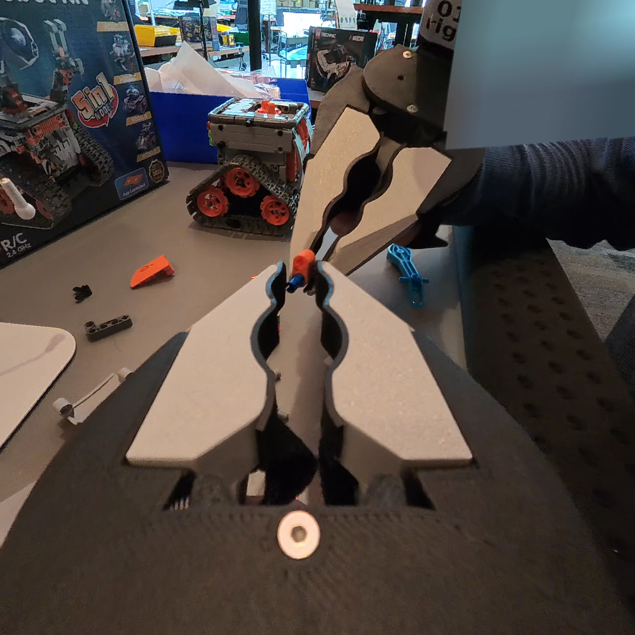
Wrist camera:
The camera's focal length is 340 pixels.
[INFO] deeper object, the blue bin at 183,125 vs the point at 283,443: the blue bin at 183,125
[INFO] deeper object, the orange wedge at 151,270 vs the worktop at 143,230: the worktop
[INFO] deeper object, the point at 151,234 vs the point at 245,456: the point at 151,234
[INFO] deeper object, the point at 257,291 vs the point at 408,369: the point at 257,291
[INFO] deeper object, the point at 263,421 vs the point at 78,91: the point at 78,91
